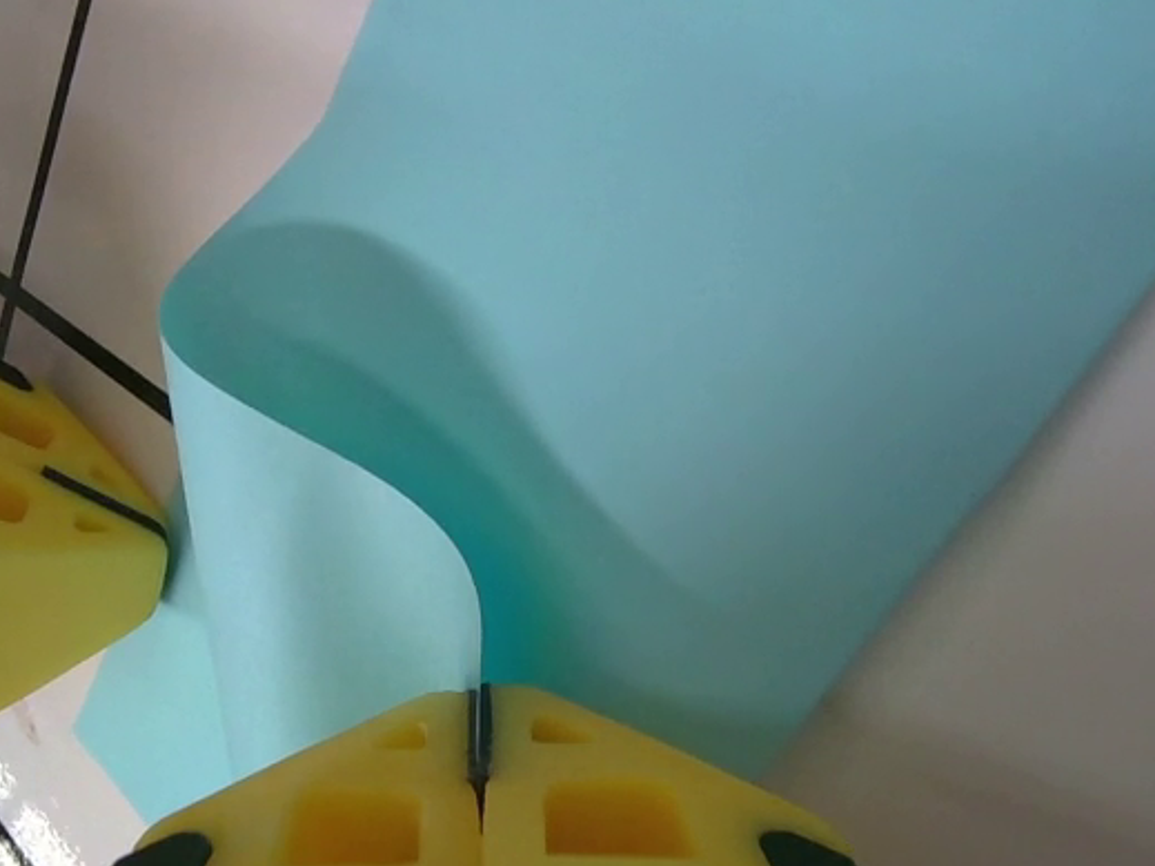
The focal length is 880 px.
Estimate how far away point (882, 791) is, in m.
0.09
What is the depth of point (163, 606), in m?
0.14
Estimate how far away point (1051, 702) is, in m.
0.08
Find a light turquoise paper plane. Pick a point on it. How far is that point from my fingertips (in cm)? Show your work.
Where the fingertips would meet: at (481, 741), depth: about 9.3 cm
Light turquoise paper plane: at (713, 217), depth: about 9.4 cm
Forward = object depth - fingertip depth = 9.4 - 9.3 = 0.1 cm
Right of the fingertips: about 2.5 cm
Down from the fingertips: about -5.6 cm
Total distance = sqrt(forward^2 + right^2 + down^2) = sqrt(0.1^2 + 2.5^2 + (-5.6)^2) = 6.1 cm
